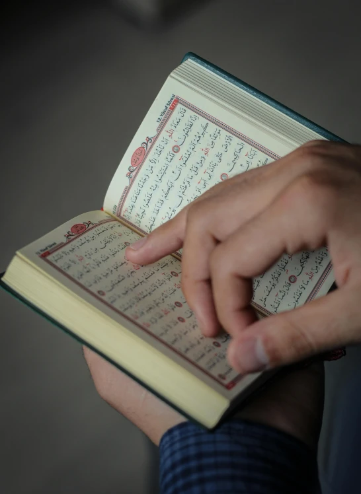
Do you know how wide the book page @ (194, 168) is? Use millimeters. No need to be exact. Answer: 101
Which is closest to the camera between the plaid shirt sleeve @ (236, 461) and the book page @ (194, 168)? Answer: plaid shirt sleeve
